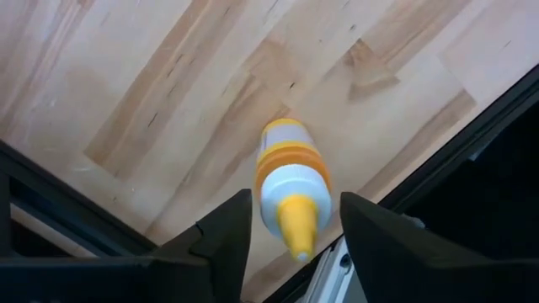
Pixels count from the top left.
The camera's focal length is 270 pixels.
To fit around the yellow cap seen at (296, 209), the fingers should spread 1.2 centimeters.
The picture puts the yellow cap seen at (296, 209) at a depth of 9.3 centimeters.
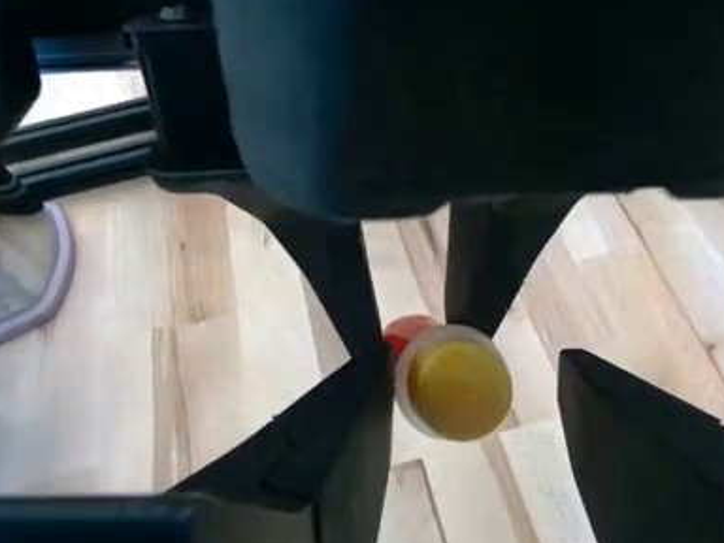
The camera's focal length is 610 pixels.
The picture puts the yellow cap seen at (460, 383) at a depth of 9.5 centimeters.
